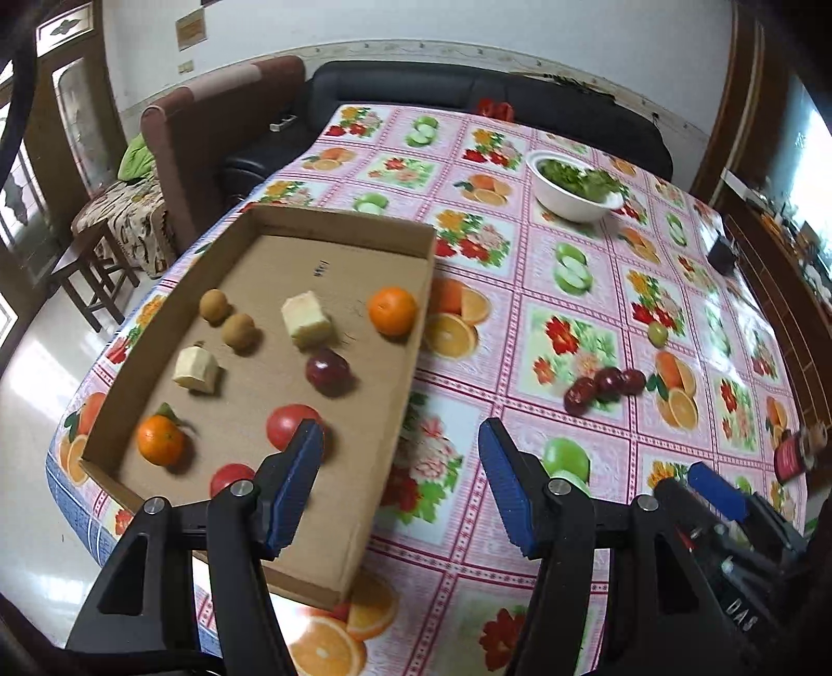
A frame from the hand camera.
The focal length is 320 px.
What would you say the width of the dark plum is?
Answer: about 1.4 inches
In this image, which is closer: the dark sofa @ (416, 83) or the dark plum?
Answer: the dark plum
Length of the straight line joining the dark plum @ (328, 371) and the white bowl @ (572, 200)?
Answer: about 13.4 inches
If I'm looking through this camera, how far away is the white bowl?
Answer: about 12.7 inches
